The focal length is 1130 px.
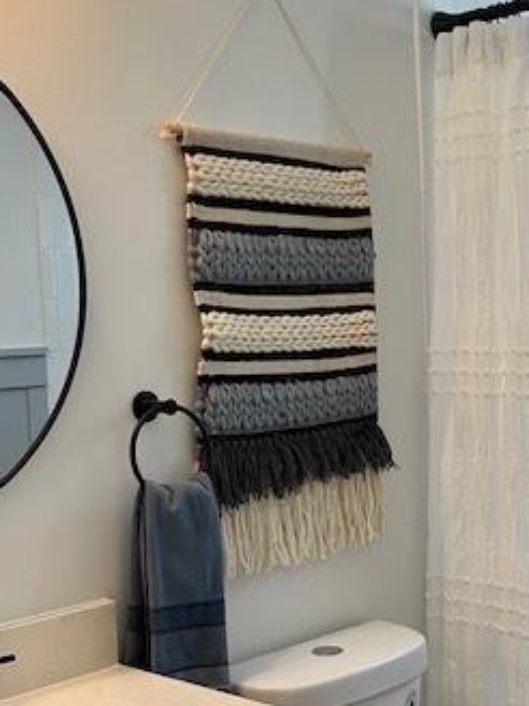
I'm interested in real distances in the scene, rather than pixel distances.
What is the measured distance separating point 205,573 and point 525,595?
2.29 feet

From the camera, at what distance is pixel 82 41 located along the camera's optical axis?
185 centimetres

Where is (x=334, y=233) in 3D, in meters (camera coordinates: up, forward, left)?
(0.23, 2.19, -0.14)

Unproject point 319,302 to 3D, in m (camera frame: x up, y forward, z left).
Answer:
(0.09, 2.15, -0.10)

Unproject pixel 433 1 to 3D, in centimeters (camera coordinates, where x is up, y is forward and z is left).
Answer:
(75, 246, -36)

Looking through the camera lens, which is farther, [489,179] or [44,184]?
[489,179]

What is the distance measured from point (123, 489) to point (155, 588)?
0.59 ft

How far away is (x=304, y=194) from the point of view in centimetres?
214

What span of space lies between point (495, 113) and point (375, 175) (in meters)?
0.27

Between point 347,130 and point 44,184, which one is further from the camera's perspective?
point 347,130

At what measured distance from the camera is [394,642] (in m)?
2.06

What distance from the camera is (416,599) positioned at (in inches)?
94.1

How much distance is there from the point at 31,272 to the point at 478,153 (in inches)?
38.4

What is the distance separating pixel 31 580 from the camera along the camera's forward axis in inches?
69.1

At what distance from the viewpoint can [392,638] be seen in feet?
6.86

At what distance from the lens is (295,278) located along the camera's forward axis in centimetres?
210

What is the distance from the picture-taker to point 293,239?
82.6 inches

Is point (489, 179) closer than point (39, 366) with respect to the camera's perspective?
No

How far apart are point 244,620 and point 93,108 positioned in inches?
36.5

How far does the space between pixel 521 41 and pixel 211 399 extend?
0.94 m

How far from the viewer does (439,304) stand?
232cm
